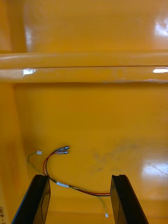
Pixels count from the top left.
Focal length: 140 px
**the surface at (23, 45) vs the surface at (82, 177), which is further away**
The surface at (82, 177), it's more distant.

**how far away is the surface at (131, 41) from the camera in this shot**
19.3cm.

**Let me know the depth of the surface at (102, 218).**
Looks like 27.8cm.

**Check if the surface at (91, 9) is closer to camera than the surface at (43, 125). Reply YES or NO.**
YES

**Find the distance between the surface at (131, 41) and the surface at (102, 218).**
Approximately 32.8cm.

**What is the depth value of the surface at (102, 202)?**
About 27.3cm from the camera.

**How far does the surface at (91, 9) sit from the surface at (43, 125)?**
Approximately 18.7cm.

